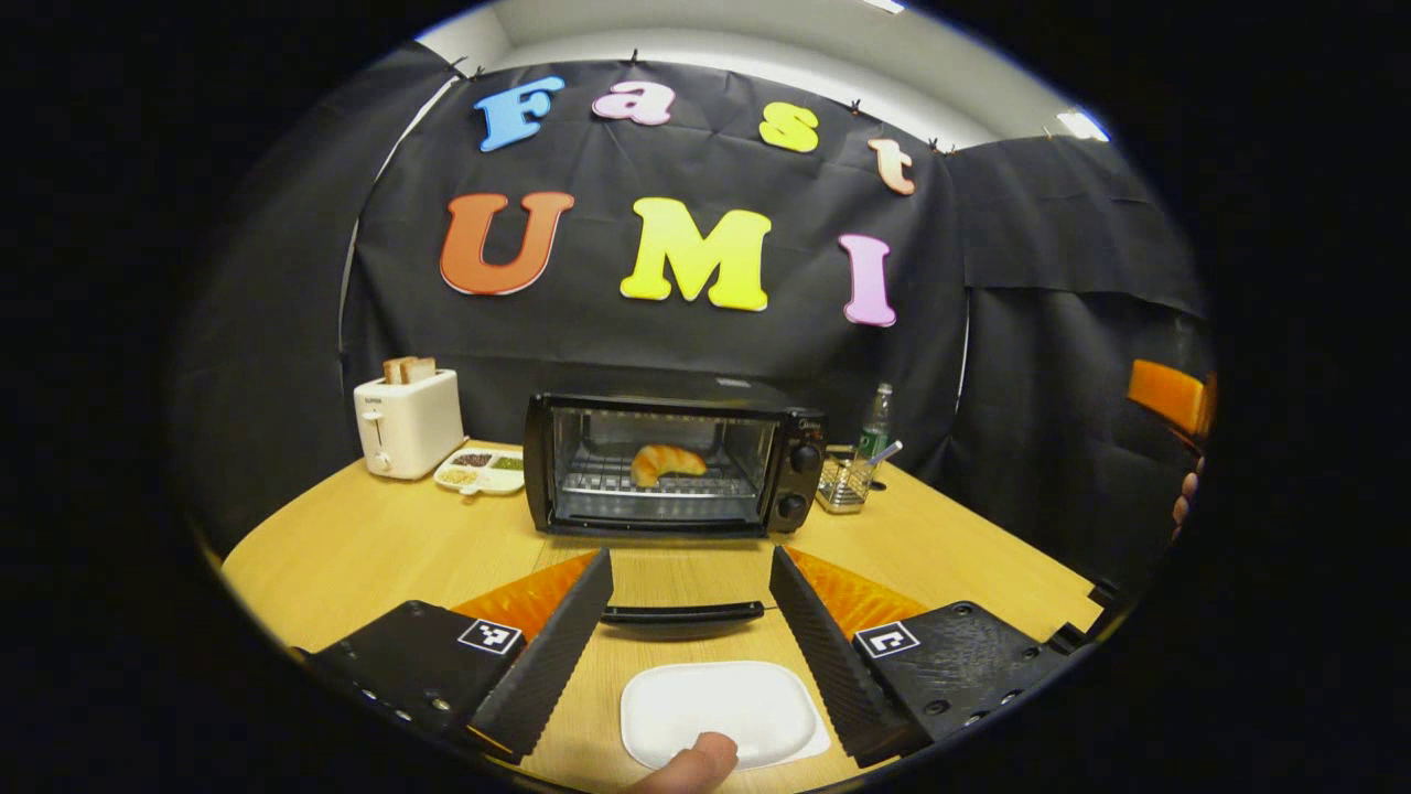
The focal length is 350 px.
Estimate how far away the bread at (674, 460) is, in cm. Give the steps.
Actual span ≈ 8.5 cm
Opposite edges: (630, 470), (698, 455)
Span in the image = √((698 − 630)² + (470 − 455)²) = 70 px
Depth = focal length × actual span / span in the image = 350 × 8.5 / 70 = 42.5 cm
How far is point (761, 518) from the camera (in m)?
0.393
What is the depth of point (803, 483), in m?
0.380
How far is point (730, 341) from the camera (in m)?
0.746
